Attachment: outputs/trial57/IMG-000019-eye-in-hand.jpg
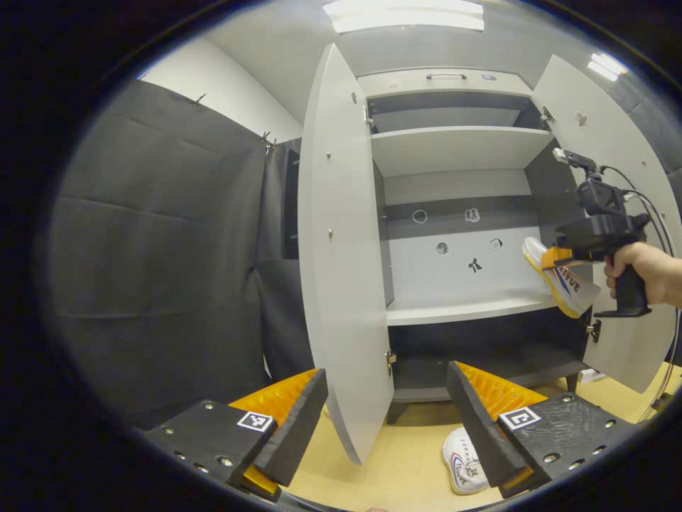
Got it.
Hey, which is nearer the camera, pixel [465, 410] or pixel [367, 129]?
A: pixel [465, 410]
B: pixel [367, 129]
A
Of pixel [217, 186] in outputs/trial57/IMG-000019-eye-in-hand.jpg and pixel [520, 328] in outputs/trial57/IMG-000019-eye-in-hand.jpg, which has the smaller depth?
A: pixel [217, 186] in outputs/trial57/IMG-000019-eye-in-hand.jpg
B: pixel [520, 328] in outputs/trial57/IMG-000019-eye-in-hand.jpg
B
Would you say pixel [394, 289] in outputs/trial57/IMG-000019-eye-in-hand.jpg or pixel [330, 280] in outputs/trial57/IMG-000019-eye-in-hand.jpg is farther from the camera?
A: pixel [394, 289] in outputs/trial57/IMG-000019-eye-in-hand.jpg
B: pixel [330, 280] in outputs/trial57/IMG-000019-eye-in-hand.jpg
A
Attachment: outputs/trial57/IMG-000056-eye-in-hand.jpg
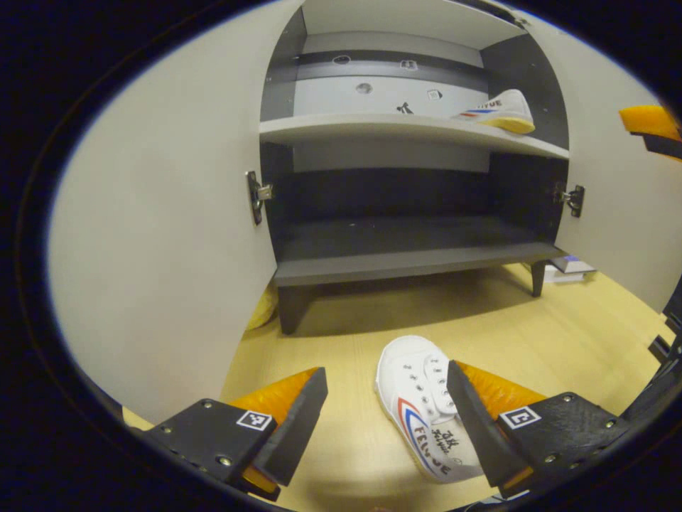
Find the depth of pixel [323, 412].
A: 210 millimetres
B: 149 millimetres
A
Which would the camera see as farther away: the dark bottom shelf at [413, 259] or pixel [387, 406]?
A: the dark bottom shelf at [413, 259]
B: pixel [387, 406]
A
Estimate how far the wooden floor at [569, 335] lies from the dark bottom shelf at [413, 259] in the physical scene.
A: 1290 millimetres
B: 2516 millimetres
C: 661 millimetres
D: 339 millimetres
D
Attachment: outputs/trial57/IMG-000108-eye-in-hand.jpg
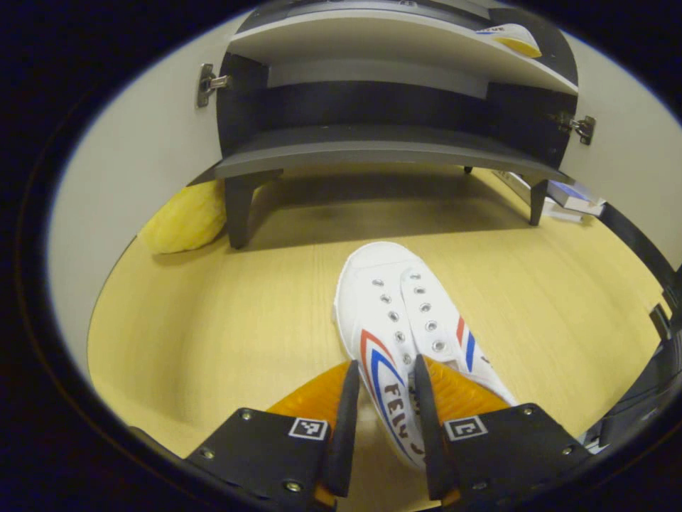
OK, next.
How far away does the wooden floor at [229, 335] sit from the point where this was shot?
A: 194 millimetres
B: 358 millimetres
A
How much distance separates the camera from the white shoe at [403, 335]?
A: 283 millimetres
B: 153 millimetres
B
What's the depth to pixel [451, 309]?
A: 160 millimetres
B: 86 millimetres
A
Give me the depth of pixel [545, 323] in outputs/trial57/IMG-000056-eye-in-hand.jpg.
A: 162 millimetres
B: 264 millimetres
B
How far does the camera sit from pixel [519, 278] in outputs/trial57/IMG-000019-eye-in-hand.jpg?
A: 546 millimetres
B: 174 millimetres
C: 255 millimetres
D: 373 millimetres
A
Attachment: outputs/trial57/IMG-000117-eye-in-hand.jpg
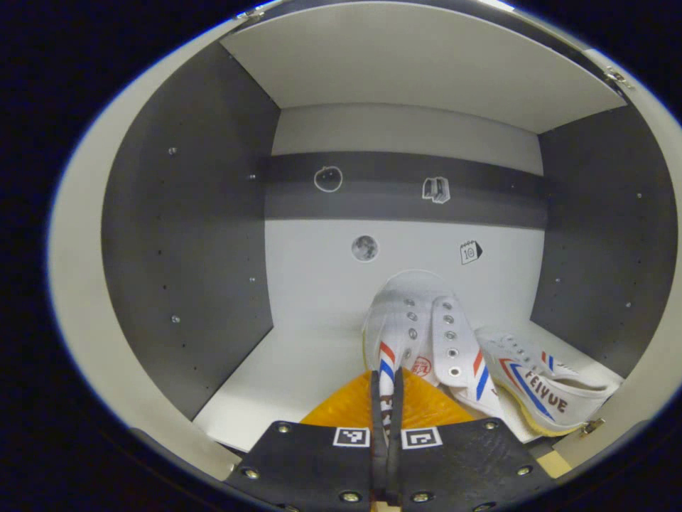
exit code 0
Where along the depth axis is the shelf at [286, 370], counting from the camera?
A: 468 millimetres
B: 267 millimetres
B
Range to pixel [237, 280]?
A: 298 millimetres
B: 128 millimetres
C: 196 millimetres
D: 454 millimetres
A
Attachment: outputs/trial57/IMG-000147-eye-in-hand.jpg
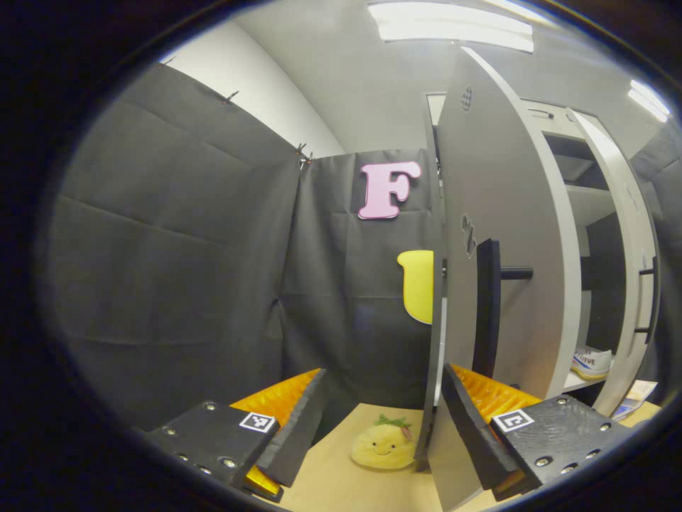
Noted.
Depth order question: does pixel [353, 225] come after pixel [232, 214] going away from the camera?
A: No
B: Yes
B
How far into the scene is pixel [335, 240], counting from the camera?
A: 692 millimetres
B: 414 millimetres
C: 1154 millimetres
C
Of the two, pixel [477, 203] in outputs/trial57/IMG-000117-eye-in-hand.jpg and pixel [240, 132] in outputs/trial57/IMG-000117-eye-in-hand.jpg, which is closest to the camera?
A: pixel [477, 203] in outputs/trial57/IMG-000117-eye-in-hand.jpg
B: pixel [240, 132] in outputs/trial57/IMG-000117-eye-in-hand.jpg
B
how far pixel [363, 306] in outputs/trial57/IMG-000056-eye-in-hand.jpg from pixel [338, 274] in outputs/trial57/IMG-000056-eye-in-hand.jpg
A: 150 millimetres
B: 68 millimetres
A
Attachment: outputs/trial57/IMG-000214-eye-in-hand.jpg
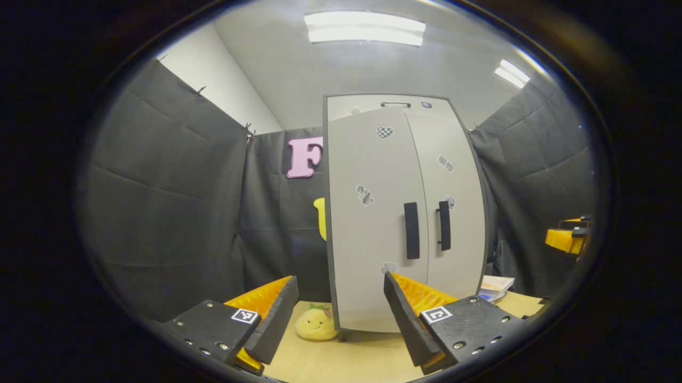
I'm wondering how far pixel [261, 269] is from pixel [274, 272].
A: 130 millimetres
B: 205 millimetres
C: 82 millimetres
C
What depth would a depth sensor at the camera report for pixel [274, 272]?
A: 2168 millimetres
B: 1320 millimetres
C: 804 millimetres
C
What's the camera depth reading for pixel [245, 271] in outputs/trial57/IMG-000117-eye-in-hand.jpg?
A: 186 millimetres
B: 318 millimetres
B
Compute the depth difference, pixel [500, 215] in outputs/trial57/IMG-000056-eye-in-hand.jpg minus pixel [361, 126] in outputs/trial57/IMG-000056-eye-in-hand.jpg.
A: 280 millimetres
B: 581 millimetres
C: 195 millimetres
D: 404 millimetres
C
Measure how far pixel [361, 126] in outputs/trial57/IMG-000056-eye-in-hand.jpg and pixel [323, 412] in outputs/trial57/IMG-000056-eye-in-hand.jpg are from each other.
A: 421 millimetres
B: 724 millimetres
A
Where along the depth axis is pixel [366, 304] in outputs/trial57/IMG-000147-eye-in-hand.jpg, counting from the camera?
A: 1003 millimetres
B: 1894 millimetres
A
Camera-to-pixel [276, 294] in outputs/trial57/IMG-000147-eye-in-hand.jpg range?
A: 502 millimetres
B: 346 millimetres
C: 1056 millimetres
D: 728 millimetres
C
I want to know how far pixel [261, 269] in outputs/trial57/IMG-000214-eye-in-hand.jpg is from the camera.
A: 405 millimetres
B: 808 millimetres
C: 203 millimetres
B
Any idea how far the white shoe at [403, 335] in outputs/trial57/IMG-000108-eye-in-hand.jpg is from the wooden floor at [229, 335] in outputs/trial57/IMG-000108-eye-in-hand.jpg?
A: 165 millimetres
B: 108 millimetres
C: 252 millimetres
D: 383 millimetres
A
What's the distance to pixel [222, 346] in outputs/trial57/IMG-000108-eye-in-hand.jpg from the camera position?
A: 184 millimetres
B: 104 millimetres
A
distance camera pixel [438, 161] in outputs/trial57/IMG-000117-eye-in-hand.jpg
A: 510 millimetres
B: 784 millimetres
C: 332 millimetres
C
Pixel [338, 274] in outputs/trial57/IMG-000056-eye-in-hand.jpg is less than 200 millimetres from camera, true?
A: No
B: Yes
A
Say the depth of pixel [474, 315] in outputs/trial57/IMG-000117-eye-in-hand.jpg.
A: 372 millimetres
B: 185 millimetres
A
